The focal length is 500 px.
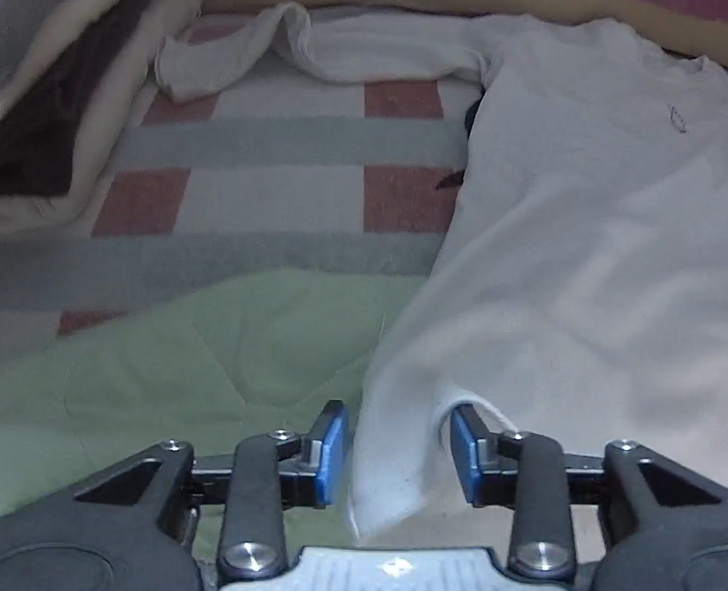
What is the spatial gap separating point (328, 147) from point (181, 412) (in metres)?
0.239

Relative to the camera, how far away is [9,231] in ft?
1.075

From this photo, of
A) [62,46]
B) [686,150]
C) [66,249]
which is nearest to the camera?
[62,46]

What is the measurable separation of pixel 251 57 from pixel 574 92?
0.322 metres

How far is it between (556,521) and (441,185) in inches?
12.73

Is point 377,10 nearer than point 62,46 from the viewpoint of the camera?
No

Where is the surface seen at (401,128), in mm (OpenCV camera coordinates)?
(30, -142, 405)

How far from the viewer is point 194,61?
0.463m

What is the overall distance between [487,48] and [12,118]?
1.494ft

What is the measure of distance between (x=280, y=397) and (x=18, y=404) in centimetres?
16.3

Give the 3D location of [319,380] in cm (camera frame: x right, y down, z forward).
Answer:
(-2.4, 4.5, 26.4)

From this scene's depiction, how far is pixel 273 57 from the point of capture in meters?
0.473

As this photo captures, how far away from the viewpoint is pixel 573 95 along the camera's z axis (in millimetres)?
435

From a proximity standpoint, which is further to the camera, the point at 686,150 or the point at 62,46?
the point at 686,150

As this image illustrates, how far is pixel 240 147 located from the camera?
1.276 ft

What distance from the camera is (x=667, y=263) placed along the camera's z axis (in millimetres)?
292

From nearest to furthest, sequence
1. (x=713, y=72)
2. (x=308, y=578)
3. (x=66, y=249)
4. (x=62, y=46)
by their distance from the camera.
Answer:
(x=308, y=578)
(x=62, y=46)
(x=66, y=249)
(x=713, y=72)

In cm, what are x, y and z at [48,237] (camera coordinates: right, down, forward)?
(-24.9, -4.6, 33.4)

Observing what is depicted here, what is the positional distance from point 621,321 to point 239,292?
22.2 centimetres

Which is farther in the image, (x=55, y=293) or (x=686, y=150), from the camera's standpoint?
(x=686, y=150)

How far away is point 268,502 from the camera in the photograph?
77 millimetres

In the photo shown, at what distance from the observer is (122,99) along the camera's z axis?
382mm

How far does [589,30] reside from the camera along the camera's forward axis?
50.9cm
